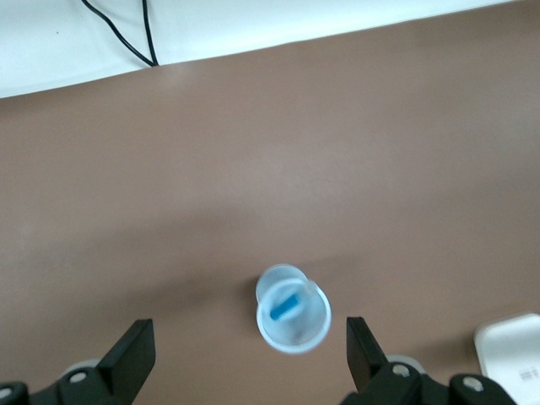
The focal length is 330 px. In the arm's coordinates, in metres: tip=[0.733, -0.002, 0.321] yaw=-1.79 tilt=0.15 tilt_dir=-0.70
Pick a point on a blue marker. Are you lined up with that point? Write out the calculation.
Blue marker: at (286, 306)
Spot straight below the gripper: (248, 247)
Offset right in the picture ≈ 0.050 m
Offset up in the picture ≈ -0.076 m
Picture right, in the arm's axes = (cos(yaw), sin(yaw)) = (cos(-1.79), sin(-1.79)) = (-0.217, -0.976)
Picture up, in the arm's axes = (-sin(yaw), cos(yaw)) = (0.976, -0.217)
Move = offset right × picture right + offset up × picture up = 0.050 × (-0.217, -0.976) + (-0.076) × (0.976, -0.217) = (-0.085, -0.032) m
Goal = tip + move = (0.733, -0.002) + (-0.085, -0.032) = (0.648, -0.034) m
Distance to move = √((-0.085)² + (-0.032)²) = 0.091 m
Lined up (within 0.02 m)? 0.091 ≥ 0.02, so no
